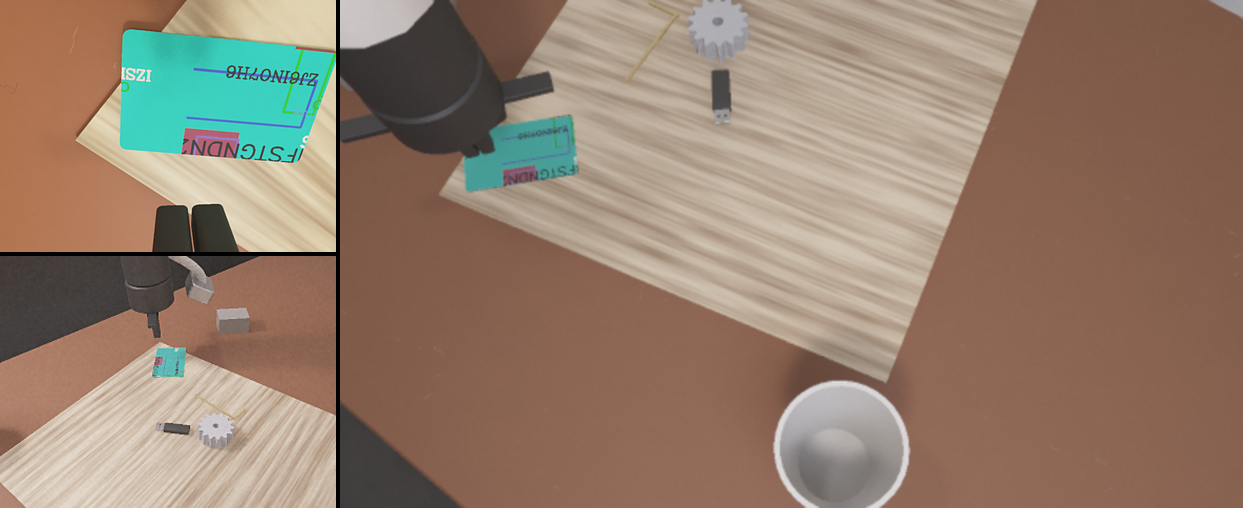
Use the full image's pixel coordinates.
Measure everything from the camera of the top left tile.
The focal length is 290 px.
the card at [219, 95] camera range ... 12 cm
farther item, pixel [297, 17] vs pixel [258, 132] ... Pixel [258, 132]
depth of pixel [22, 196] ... 15 cm
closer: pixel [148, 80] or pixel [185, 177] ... Pixel [148, 80]
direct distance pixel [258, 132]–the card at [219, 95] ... 3 cm
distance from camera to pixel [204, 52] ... 11 cm
